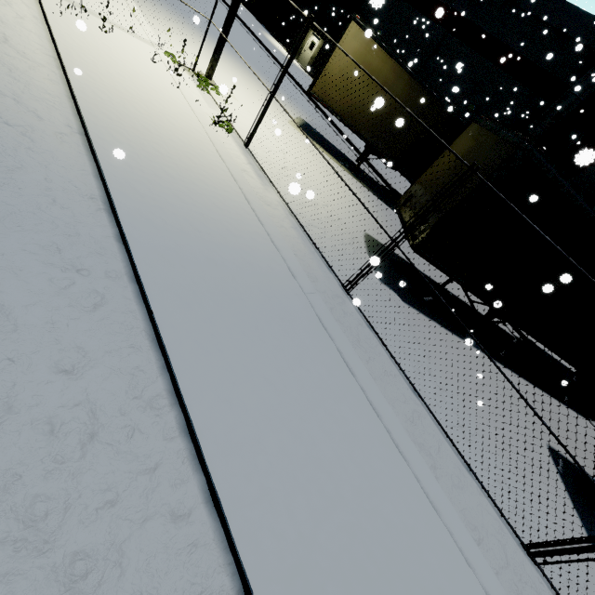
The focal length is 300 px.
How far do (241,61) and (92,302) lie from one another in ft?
55.1

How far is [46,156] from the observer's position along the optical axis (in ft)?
12.8

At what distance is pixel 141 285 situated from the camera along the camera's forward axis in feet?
11.2

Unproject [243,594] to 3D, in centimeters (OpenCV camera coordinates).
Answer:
(-43, 233, 234)

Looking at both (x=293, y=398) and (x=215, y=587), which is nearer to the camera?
(x=215, y=587)

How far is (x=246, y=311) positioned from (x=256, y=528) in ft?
7.67

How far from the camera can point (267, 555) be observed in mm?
2461

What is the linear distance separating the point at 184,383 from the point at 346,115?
12.8 meters

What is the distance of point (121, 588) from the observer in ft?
6.54

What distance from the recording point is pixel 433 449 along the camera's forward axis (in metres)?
4.74

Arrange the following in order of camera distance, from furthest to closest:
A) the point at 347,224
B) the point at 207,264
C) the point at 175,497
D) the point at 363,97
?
the point at 363,97 → the point at 347,224 → the point at 207,264 → the point at 175,497

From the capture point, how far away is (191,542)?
234 cm

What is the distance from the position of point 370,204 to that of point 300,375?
32.8 feet

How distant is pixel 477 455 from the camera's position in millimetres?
5336

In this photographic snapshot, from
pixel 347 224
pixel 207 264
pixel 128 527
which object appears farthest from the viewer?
pixel 347 224

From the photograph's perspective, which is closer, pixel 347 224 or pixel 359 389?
pixel 359 389

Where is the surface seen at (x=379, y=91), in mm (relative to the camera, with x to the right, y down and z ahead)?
(3170, -7933, 11461)

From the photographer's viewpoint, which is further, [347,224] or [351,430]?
[347,224]

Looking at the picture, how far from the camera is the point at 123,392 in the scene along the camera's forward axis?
2.72m

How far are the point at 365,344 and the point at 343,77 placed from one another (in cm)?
1111

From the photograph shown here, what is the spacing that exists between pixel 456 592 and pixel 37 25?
1121cm

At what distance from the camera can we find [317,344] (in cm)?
445

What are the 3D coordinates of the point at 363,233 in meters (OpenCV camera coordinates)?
(2.13, -2.04, 9.55)
